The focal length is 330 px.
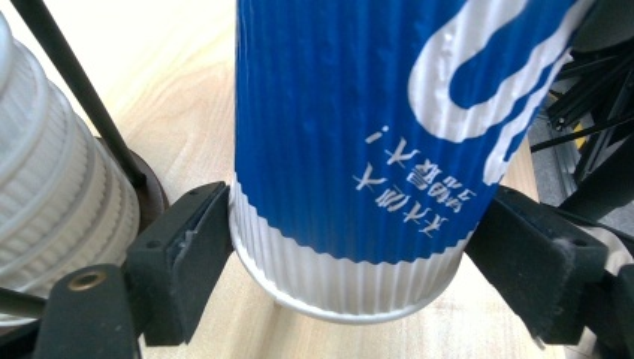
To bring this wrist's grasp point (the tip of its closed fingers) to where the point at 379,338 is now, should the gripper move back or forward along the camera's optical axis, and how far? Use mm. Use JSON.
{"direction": "forward", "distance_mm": 42}

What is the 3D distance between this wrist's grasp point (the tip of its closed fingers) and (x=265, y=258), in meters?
0.04

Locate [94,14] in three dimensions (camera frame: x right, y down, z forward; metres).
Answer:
(-0.167, -0.124, 0.241)

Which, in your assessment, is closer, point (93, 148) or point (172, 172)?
point (93, 148)

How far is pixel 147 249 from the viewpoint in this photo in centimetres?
6.1

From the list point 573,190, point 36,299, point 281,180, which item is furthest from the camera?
point 573,190

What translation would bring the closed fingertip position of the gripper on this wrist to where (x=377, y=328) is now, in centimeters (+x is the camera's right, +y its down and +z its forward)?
(2.0, 6.5, 4.4)

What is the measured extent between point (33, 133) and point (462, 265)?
19.5 centimetres

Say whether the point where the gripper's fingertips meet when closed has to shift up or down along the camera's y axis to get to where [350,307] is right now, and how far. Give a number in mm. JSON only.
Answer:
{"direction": "down", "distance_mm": 22}

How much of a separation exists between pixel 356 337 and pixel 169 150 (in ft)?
0.48

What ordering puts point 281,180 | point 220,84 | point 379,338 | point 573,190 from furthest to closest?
point 573,190, point 220,84, point 379,338, point 281,180

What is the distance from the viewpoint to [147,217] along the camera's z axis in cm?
15.7

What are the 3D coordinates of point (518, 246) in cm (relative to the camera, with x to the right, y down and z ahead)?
(4.2, 1.4, 6.7)

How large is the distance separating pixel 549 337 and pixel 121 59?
0.873 ft

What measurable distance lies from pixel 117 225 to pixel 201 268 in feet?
0.27

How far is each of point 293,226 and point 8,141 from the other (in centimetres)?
7.5

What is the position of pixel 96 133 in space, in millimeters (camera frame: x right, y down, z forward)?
(-129, -27, 187)

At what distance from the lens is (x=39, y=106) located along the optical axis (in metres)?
0.09

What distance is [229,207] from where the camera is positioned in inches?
3.59

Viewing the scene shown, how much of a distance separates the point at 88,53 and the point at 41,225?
0.576 ft

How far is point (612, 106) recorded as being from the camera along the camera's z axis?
3.635 feet

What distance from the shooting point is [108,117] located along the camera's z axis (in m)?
0.12

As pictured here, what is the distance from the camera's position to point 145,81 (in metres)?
0.21

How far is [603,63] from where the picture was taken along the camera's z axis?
1.14m

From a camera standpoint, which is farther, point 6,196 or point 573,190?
point 573,190

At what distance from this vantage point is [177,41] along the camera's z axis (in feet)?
0.79

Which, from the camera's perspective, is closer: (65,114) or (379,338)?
(65,114)
